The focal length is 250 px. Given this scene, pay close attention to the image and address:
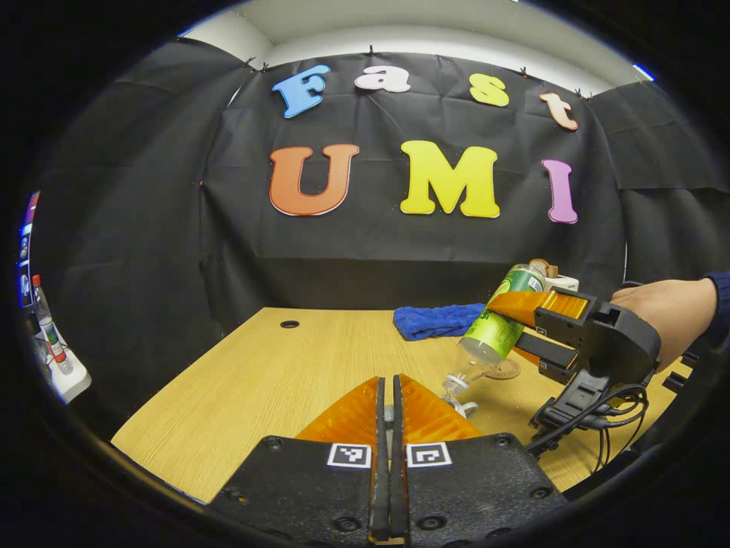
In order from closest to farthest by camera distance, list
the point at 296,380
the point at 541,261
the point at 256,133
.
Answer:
1. the point at 296,380
2. the point at 541,261
3. the point at 256,133

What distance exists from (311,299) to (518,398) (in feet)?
2.09

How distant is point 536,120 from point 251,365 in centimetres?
134.7

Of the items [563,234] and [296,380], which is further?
[563,234]

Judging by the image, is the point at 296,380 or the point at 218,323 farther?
the point at 218,323

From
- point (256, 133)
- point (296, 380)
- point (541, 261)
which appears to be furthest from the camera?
point (256, 133)

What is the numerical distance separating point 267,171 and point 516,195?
33.66 inches

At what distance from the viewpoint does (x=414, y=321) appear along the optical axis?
54.5cm

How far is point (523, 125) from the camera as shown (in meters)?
0.65

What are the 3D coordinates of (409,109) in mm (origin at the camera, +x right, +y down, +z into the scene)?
(143, -672, 677)

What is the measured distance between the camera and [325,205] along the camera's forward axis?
2.353 ft

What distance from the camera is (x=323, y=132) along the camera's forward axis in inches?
27.99

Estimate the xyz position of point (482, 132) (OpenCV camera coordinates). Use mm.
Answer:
(410, -591, 663)

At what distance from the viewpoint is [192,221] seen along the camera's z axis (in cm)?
65.4

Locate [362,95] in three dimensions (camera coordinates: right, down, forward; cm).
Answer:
(-3.0, -76.7, 68.5)

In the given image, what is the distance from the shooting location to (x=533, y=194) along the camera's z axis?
0.66 meters

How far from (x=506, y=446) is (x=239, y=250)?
2.750 feet

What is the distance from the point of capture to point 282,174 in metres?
0.72

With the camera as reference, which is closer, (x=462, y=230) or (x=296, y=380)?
(x=296, y=380)

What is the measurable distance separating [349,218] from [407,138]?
372 millimetres

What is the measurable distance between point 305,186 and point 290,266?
0.967ft

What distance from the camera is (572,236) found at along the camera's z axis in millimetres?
656

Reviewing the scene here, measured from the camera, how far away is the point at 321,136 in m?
0.71
